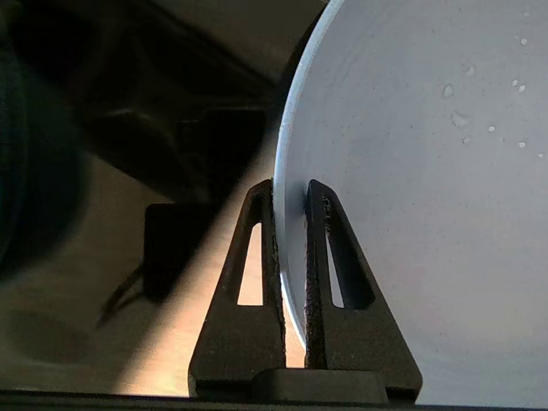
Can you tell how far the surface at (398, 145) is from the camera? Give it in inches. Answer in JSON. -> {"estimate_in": 6.2}
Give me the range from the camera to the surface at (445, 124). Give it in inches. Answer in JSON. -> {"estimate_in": 6.4}
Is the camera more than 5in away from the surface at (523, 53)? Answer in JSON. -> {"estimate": true}
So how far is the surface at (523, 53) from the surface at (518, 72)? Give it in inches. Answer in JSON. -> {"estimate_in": 0.3}
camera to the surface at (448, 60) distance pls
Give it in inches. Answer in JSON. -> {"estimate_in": 6.2}
